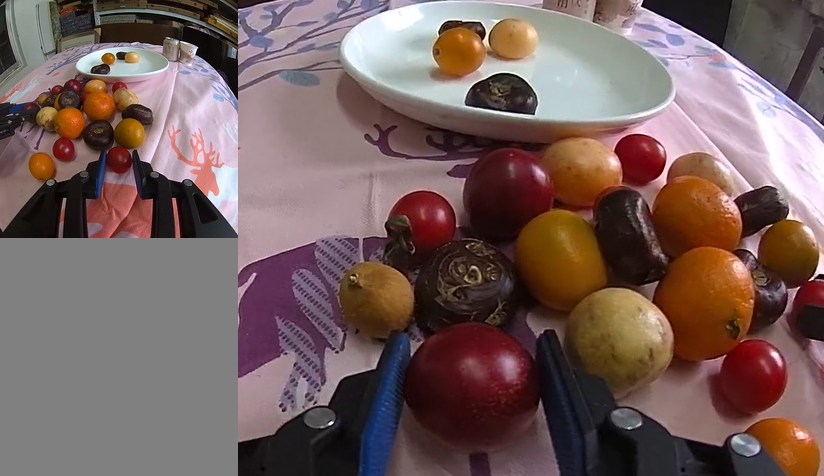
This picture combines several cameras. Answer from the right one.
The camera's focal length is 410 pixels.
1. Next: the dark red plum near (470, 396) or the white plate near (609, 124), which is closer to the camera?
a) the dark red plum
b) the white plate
a
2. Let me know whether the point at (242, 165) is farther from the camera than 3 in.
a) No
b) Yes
b
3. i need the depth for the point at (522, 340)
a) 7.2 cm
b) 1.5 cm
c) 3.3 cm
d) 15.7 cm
d
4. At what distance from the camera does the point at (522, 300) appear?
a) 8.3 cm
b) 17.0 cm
b
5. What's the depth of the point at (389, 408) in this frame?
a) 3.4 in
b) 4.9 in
a
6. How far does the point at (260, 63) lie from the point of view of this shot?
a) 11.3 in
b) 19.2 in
a
